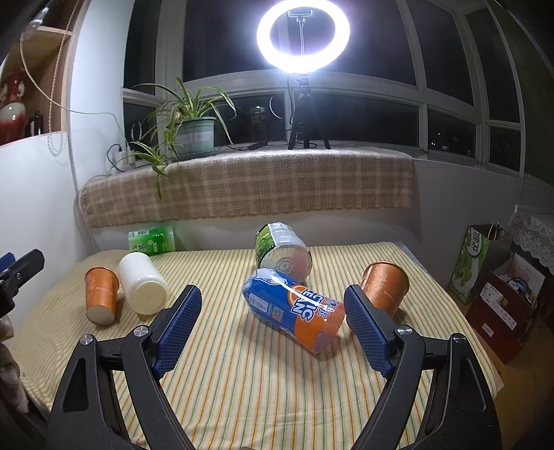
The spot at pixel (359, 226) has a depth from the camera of 48.1 cm.
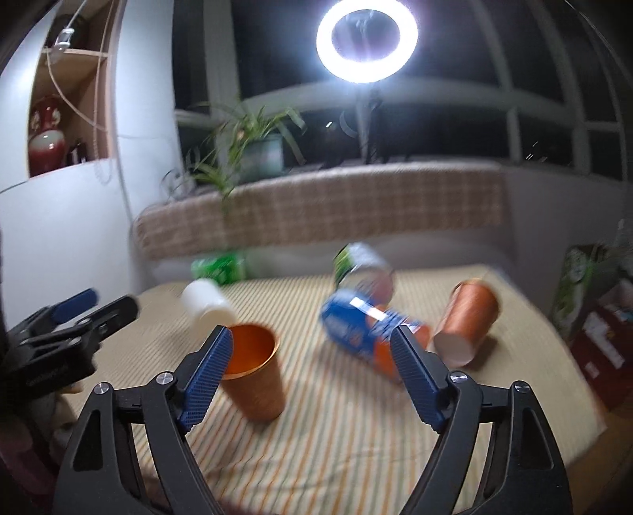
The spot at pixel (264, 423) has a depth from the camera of 19.8 cm.
